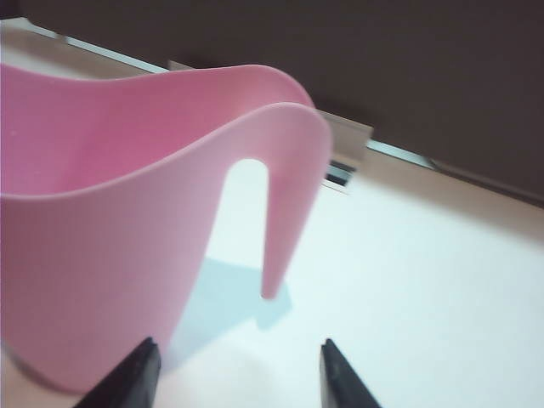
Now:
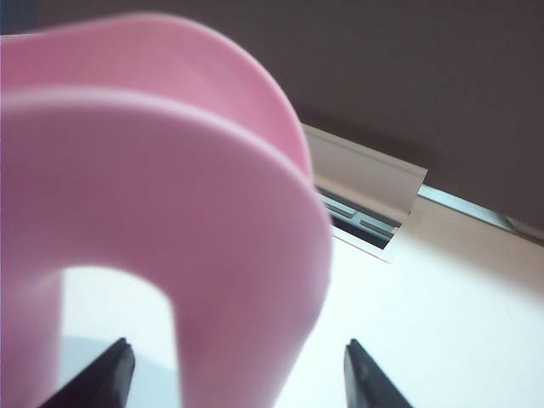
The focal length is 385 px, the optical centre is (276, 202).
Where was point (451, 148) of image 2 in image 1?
[390, 110]
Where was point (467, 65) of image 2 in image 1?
[397, 49]
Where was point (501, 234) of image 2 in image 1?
[427, 172]
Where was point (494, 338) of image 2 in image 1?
[417, 234]
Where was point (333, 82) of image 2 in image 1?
[300, 63]
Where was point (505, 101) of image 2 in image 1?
[424, 74]
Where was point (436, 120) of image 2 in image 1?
[378, 90]
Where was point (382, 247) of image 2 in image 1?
[344, 185]
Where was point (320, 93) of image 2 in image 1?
[289, 72]
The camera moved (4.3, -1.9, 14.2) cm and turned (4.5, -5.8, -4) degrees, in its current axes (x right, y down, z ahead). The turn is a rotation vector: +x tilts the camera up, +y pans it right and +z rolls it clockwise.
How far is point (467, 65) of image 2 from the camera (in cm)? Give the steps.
Match in image 1: (397, 49)
Lens distortion: small
Without the rotation = (397, 49) rotated by (-4.5, 5.8, 4) degrees = (447, 88)
Disparity in y = 88 - 65 = 23 px
Pixels from centre = 88 - 202 = -114 px
Depth = (focal length * move down - pixels from centre * move ahead) / disparity = (385 * (-1.9) - (-114) * 14.2) / 23 = (-731.5 - (-1618.8)) / 23 = 887.3 / 23 = 38.6 cm
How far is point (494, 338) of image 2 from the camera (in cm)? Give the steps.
Match in image 1: (417, 234)
Lens distortion: small
Without the rotation = (417, 234) rotated by (-4.5, 5.8, 4) degrees = (461, 279)
Disparity in y = 279 - 338 = -59 px
Pixels from centre = 279 - 202 = 77 px
Depth = (focal length * move down - pixels from centre * move ahead) / disparity = (385 * (-1.9) - 77 * 14.2) / (-59) = (-731.5 - 1093.4) / (-59) = -1824.9 / (-59) = 30.9 cm
